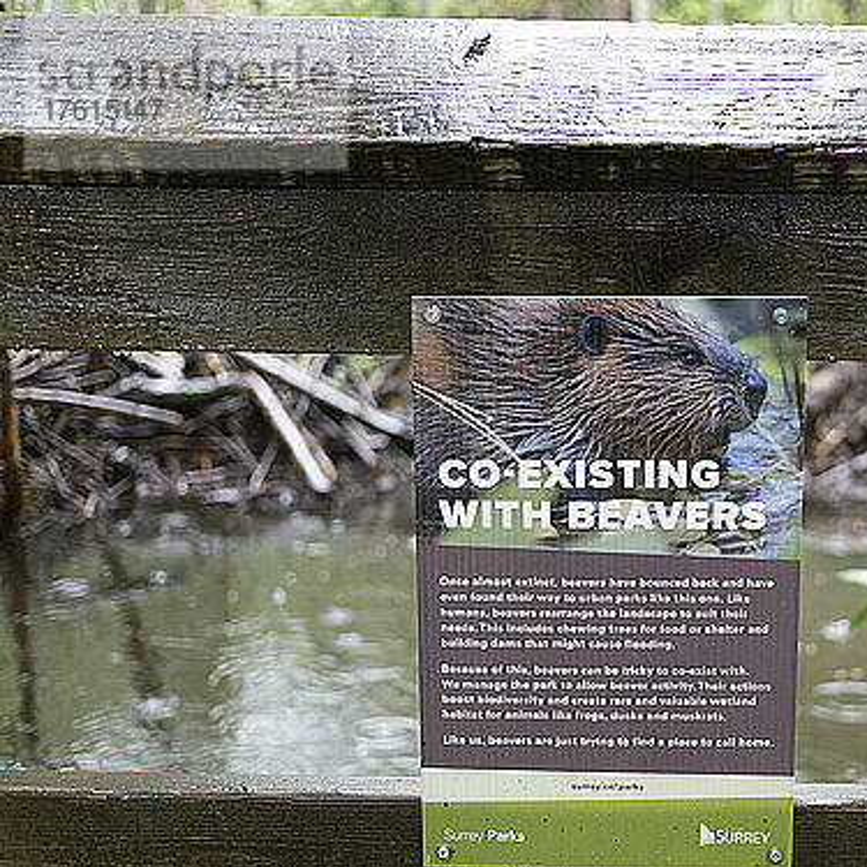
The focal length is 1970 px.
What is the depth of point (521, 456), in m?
1.512
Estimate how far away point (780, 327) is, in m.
1.491
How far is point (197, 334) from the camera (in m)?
1.494
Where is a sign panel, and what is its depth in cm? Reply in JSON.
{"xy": [609, 579], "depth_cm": 151.2}
